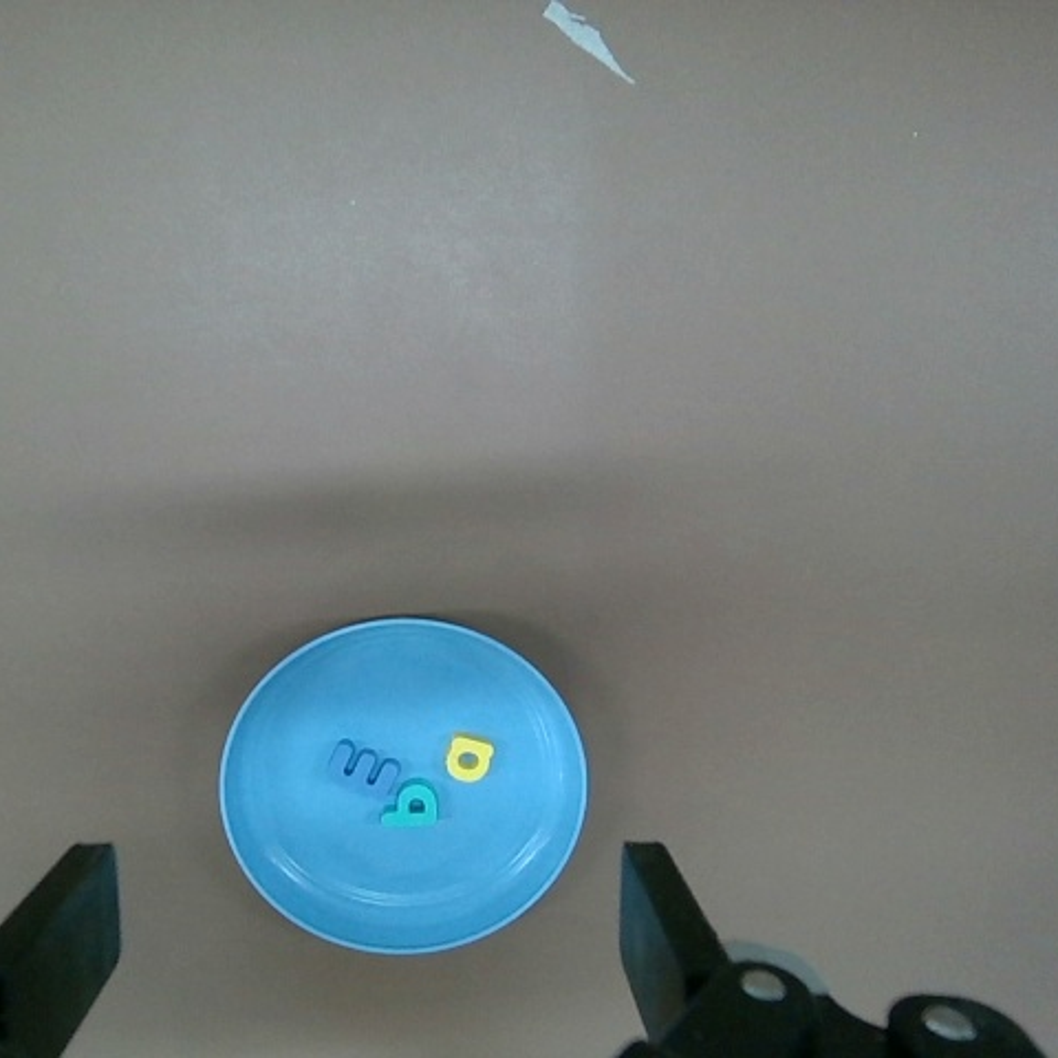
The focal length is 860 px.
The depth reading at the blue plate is 47.7 centimetres.
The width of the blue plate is 19.7 centimetres.
